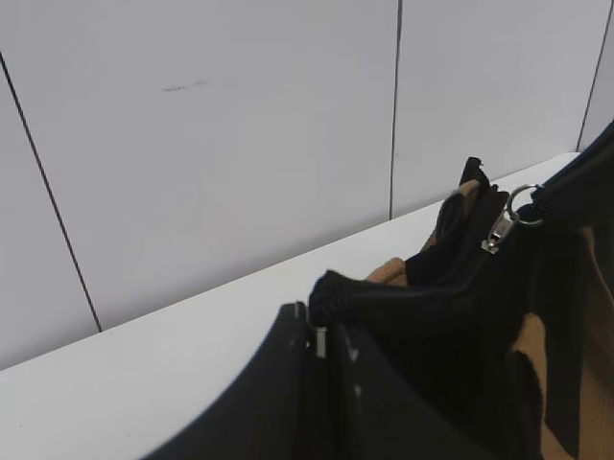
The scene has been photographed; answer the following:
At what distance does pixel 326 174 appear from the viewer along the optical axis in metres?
0.560

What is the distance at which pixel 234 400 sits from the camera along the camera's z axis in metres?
0.076

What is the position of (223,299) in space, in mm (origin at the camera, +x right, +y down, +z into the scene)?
(-91, 92, 509)

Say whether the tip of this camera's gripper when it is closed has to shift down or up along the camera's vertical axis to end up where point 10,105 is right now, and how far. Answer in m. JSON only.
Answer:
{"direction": "up", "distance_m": 0.117}

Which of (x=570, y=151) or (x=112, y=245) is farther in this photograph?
(x=570, y=151)

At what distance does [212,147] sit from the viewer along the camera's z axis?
0.471m

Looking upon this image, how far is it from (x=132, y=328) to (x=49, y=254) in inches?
4.24

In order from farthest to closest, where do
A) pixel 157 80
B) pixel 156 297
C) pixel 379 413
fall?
pixel 156 297 > pixel 157 80 > pixel 379 413

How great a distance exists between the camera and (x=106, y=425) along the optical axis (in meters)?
0.384

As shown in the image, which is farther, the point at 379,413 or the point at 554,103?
the point at 554,103

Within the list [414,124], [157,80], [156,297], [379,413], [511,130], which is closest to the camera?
[379,413]

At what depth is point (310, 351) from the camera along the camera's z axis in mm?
99

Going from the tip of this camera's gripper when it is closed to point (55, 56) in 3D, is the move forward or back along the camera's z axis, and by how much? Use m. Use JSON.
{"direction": "forward", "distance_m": 0.254}

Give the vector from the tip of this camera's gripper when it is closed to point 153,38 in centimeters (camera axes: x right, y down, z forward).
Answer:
(-13.2, -18.1, 28.2)

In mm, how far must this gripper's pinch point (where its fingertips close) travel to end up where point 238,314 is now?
381

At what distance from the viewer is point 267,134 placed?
49.7cm

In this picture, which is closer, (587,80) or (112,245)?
(112,245)

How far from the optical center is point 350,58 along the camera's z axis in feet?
1.663

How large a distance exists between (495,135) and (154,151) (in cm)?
47.4

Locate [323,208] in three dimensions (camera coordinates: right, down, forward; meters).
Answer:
(0.021, -0.007, 0.580)

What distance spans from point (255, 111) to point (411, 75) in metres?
0.199

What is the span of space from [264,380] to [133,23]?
38.4cm

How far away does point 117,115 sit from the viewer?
0.416 m

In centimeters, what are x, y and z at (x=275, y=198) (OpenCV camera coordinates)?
(-3.6, -1.8, 53.8)

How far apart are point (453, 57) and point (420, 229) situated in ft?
0.700

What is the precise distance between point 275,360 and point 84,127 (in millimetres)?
381

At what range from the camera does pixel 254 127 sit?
0.486m
